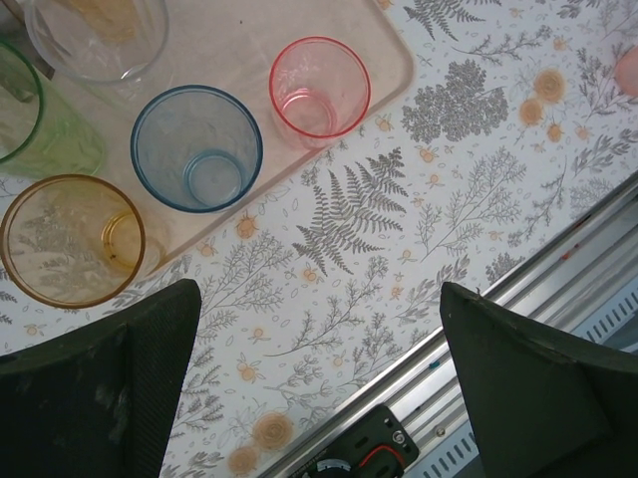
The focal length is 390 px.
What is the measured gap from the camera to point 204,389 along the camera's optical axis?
15.28 inches

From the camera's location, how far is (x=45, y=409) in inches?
2.62

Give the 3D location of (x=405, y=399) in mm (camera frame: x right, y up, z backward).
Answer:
(98, -175, -424)

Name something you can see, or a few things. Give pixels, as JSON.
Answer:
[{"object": "amber glass", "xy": [72, 239]}, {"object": "green glass", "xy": [25, 119]}, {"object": "pink glass", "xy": [319, 90]}]

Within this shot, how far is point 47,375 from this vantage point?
0.067 meters

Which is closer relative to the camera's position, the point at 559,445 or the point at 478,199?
the point at 559,445

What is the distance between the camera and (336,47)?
324 millimetres

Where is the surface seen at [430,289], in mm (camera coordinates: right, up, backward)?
(126, -54, -429)

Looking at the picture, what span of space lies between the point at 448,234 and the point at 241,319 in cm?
24.1

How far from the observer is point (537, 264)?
452 mm

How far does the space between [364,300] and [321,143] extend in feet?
0.559

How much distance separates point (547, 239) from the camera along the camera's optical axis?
1.491 ft

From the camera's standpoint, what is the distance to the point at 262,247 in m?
0.399

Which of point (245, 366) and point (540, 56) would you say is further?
point (540, 56)

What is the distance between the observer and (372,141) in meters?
0.419

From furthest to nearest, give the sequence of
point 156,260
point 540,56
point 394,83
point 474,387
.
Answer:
point 540,56 → point 394,83 → point 156,260 → point 474,387

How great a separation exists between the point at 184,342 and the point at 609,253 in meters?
0.524

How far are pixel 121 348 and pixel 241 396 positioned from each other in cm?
33.2
